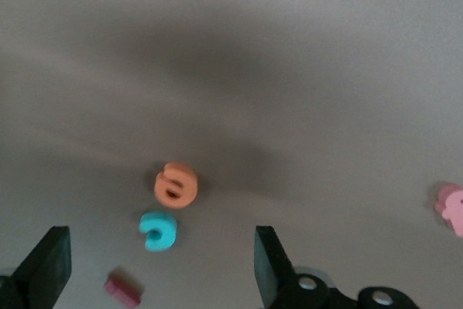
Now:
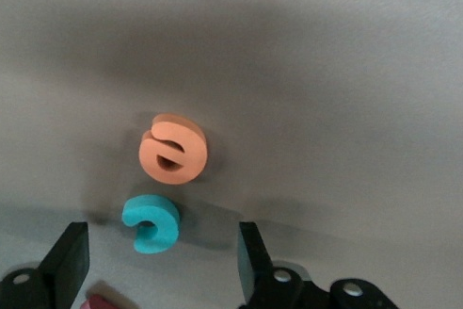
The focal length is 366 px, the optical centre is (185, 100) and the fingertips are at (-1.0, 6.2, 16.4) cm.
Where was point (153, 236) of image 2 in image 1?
[158, 239]
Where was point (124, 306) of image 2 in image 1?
[135, 285]
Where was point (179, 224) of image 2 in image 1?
[176, 230]
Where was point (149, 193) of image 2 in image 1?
[158, 210]
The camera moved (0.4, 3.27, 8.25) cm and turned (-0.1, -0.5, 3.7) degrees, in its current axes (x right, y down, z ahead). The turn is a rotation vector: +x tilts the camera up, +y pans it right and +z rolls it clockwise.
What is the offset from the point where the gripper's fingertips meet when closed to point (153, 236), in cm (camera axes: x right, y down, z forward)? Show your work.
Match in image 1: (158, 239)
Lens distortion: small
Without the rotation = (158, 239) rotated by (0.1, 0.5, -3.7) degrees = (170, 240)
Disparity in x = 170 - 153 = 17 px
Pixels from centre = 170 - 185 = -15 px
Depth = (focal length × move right - pixels from centre × move ahead) / disparity = (366 × 0.4 - (-15) × 8.25) / 17 = (146.4 - (-123.75)) / 17 = 270.15 / 17 = 15.9 cm
Right of the camera = (x - centre x) × depth / focal length = (153 - 185) × 15.9 / 366 = -1.4 cm
Down from the camera = (y - centre y) × depth / focal length = (236 - 100) × 15.9 / 366 = 5.9 cm
From the fingertips = (right, down, depth) - fingertips = (-1.4, 5.9, 15.9) - (-1.0, 6.2, 16.4) = (-0.4, -0.3, -0.5) cm
Between the fingers? yes
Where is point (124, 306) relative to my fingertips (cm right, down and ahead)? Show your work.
Match in image 1: (135, 285)
Lens distortion: small
Without the rotation = (135, 285) rotated by (0.1, 0.5, -3.7) degrees = (150, 287)
Disparity in x = 150 - 124 = 26 px
Pixels from centre = 150 - 185 = -35 px
Depth = (focal length × move right - pixels from centre × move ahead) / disparity = (366 × 0.4 - (-35) × 8.25) / 26 = (146.4 - (-288.75)) / 26 = 435.15 / 26 = 16.7 cm
Right of the camera = (x - centre x) × depth / focal length = (124 - 185) × 16.7 / 366 = -2.8 cm
Down from the camera = (y - centre y) × depth / focal length = (306 - 100) × 16.7 / 366 = 9.4 cm
From the fingertips = (right, down, depth) - fingertips = (-2.8, 9.4, 16.7) - (-1.0, 6.2, 16.4) = (-1.8, 3.2, 0.3) cm
Between the fingers? no
